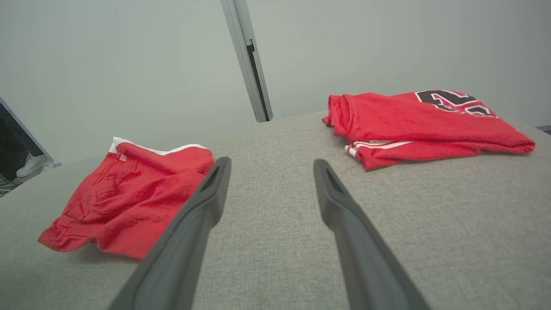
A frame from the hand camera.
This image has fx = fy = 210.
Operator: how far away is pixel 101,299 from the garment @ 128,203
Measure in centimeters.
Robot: 8.9 cm
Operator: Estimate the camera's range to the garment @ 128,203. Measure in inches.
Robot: 8.4 in
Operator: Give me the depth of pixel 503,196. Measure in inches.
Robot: 7.2 in
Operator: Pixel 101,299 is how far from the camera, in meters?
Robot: 0.184 m
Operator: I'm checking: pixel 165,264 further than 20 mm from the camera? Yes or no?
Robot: yes
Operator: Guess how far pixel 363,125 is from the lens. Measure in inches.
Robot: 11.1 in
